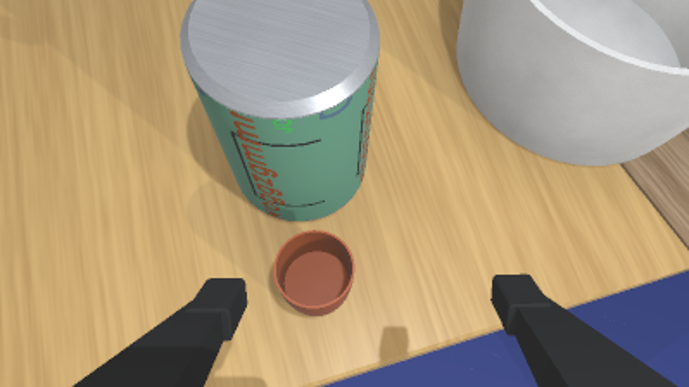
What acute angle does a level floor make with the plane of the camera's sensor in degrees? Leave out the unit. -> 24
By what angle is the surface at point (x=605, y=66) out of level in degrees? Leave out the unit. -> 90
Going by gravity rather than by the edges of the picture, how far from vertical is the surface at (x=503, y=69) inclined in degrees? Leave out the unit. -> 2
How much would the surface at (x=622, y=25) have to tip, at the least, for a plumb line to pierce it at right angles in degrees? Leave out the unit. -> 0
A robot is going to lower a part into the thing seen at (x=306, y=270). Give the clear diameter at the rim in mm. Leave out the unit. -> 35
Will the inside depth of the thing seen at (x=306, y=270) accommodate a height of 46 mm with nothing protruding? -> nope
